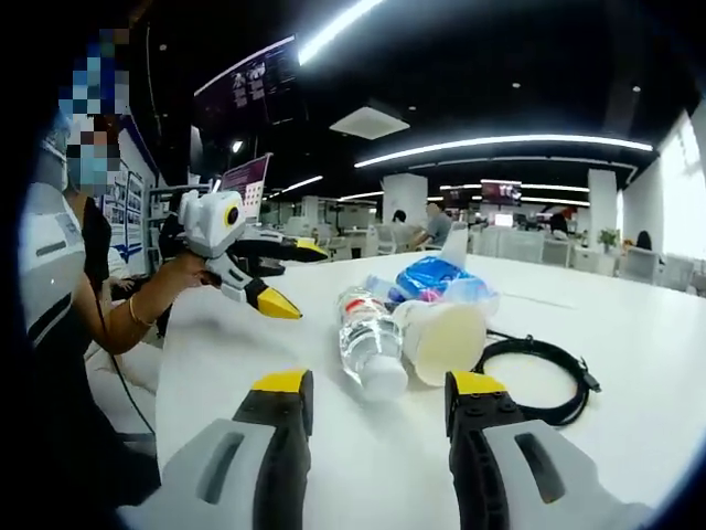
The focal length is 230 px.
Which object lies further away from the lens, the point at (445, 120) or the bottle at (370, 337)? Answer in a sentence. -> The point at (445, 120) is the farther one.
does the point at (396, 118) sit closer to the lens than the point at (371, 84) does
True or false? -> False.
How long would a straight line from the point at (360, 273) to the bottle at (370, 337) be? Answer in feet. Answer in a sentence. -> It's about 1.6 feet.
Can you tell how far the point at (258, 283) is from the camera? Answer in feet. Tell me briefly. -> Around 0.8 feet.
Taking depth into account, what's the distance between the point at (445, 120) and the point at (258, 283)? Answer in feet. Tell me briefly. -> Straight line: 13.3 feet.
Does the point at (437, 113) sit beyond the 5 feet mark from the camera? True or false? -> True.
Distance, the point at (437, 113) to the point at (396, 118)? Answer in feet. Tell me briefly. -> Somewhere around 2.3 feet.
